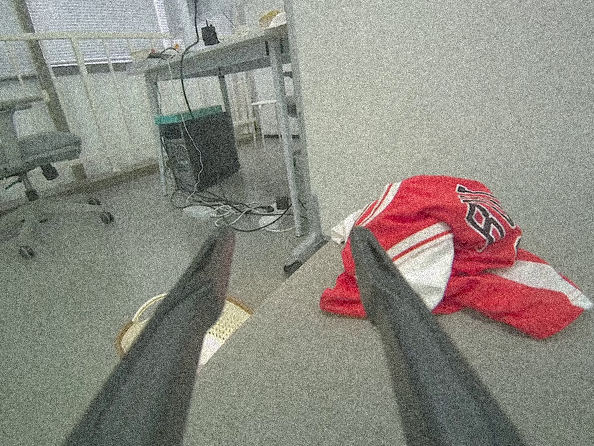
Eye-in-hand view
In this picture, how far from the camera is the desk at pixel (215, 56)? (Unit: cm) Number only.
121.5

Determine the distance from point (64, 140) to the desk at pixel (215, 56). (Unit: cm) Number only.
96.9

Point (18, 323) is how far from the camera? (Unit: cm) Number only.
105.1

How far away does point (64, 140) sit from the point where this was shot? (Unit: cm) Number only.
154.3

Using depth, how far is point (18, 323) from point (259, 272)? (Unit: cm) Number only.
87.1

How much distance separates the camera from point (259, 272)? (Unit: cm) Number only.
110.7

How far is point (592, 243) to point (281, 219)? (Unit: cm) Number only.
116.2

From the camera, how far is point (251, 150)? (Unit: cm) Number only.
280.0

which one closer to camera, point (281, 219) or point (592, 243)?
point (592, 243)

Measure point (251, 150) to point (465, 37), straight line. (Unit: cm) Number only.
233.2

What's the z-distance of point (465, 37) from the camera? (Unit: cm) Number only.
62.2

